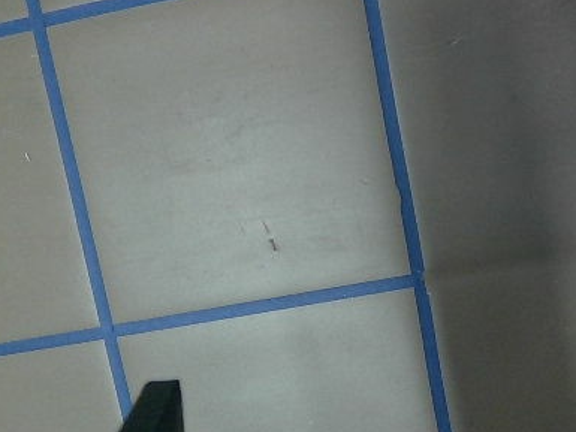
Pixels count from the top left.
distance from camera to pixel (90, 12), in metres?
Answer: 0.510 m.
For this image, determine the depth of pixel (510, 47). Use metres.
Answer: 0.477 m.
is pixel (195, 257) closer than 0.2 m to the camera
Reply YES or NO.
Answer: NO.
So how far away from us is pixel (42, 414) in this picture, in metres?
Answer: 0.573 m.
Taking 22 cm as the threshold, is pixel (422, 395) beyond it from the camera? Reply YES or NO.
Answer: YES.
